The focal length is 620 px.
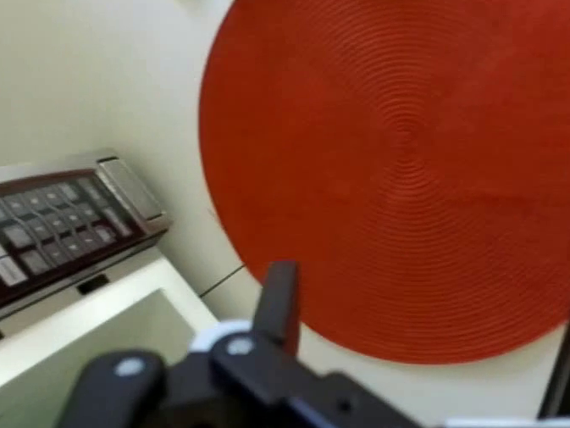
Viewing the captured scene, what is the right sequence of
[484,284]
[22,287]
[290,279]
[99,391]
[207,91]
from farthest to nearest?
[207,91]
[484,284]
[22,287]
[290,279]
[99,391]

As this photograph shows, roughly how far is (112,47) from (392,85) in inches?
10.19

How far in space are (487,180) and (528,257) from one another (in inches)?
2.77

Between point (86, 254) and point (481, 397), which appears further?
point (481, 397)

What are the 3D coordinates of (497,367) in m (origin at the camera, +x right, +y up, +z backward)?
(0.183, -0.132, -0.518)

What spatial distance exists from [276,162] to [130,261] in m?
0.148

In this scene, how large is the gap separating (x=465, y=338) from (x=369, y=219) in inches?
5.17

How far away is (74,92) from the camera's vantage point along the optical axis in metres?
0.603

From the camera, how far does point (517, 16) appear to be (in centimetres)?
45.3

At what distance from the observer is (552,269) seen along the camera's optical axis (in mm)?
480

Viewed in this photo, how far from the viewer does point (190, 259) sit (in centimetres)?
59.9

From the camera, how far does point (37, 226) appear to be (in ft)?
1.440

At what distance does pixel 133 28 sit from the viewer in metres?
0.568

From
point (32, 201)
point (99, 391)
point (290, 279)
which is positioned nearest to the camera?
point (99, 391)

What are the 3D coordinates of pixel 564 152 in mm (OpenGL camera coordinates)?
(215, 48, -459)

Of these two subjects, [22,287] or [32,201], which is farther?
[32,201]

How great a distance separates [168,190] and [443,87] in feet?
0.879

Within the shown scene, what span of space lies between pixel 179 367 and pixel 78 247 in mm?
357

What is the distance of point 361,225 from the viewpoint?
530 millimetres

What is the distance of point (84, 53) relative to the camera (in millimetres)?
591

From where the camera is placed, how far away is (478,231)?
1.626 ft

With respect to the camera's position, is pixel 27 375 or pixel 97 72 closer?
pixel 27 375

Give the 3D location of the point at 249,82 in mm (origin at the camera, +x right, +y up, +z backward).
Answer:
(-29, 113, -539)
